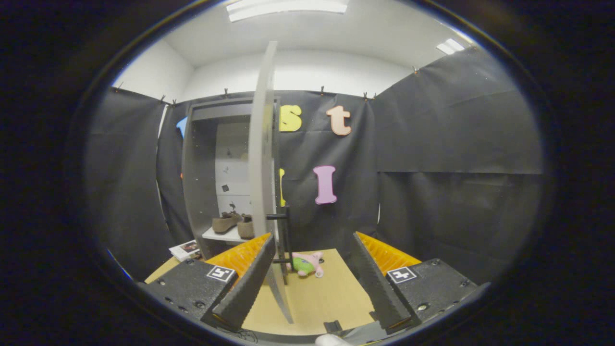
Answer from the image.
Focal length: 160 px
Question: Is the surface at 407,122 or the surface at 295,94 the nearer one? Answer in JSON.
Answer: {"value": "surface at 407,122"}

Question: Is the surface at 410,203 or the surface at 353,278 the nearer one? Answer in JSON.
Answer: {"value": "surface at 353,278"}

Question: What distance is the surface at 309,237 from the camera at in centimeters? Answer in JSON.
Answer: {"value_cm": 105}

